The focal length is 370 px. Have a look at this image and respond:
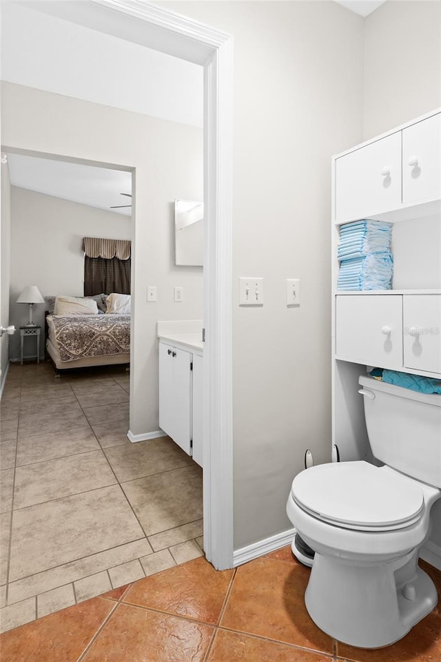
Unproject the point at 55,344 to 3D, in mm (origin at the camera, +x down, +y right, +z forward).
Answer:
(185, -2268, 5082)

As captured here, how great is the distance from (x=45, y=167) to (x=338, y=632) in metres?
5.61

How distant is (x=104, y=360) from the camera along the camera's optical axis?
5215 mm

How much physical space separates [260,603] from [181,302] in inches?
85.1

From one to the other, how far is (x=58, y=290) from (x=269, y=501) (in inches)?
245

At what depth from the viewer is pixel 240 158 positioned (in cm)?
150

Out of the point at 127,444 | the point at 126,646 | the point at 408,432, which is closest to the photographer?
the point at 126,646

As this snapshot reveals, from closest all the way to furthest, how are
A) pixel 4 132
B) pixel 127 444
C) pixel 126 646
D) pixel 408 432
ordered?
1. pixel 126 646
2. pixel 408 432
3. pixel 4 132
4. pixel 127 444

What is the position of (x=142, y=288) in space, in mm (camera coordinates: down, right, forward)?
(-330, -604, 2881)

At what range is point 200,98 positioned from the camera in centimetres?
259

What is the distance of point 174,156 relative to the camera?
295 cm

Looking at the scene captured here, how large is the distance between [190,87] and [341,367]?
6.79 feet

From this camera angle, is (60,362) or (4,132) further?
(60,362)

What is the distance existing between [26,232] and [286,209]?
613 cm

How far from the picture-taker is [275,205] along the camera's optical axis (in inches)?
62.7

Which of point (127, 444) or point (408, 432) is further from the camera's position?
point (127, 444)

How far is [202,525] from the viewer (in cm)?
184

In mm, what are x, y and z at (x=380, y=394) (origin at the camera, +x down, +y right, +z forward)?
(257, 654, 1510)

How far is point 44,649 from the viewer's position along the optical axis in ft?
3.86

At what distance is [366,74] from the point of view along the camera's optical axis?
1.80 m

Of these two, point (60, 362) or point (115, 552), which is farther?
point (60, 362)

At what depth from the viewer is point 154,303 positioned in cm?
294

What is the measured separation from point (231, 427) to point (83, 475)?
4.48ft
